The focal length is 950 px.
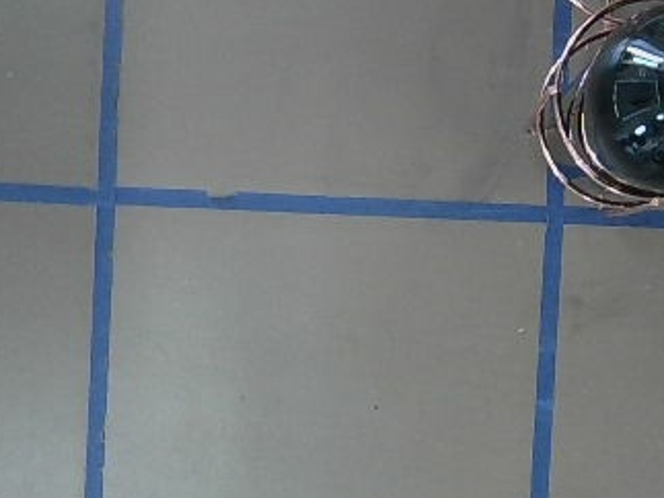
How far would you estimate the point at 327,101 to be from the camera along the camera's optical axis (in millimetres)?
525

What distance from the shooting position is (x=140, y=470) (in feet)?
1.754

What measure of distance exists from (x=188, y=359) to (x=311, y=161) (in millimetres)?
128

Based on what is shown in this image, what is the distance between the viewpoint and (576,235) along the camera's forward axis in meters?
0.509

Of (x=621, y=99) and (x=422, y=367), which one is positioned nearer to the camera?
(x=621, y=99)

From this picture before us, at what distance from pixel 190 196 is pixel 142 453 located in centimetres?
14.4

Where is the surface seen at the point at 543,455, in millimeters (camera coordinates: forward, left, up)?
(511, -116, -114)

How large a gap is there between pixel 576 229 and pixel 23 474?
33.3 centimetres

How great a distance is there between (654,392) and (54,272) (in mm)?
336

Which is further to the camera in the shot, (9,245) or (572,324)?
(9,245)

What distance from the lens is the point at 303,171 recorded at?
1.726ft

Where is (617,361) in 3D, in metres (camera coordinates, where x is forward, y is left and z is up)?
(0.506, -0.156, -0.061)

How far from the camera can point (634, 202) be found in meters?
0.490

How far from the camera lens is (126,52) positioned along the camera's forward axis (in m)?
0.537

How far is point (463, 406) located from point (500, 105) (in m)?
0.166

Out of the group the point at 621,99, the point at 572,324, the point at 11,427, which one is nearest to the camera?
the point at 621,99

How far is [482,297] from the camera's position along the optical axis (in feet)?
1.690

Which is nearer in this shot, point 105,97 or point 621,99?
point 621,99

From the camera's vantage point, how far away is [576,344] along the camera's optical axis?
0.509 metres

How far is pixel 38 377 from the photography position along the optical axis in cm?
54.1

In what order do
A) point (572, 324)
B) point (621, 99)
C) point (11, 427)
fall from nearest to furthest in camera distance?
point (621, 99) → point (572, 324) → point (11, 427)

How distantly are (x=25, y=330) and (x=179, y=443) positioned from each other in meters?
0.104

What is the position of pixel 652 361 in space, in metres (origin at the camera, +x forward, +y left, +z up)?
(0.504, -0.176, -0.061)
